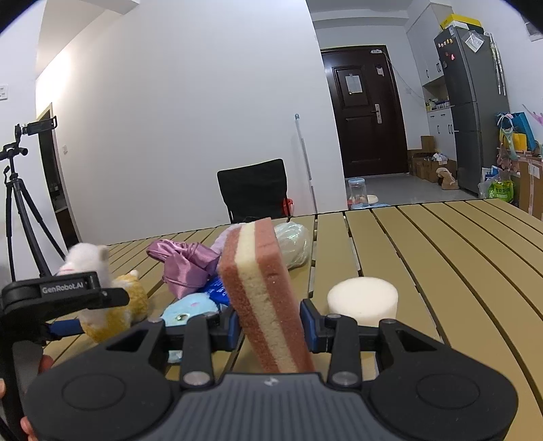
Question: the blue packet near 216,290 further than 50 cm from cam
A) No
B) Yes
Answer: A

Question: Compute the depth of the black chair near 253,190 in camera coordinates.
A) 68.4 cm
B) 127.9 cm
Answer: B

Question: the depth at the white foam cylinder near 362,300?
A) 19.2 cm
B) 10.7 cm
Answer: A

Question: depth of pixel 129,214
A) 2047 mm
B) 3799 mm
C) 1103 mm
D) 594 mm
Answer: A

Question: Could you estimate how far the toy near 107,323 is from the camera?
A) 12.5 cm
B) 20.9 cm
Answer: B

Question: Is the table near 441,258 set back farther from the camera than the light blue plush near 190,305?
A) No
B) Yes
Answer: B

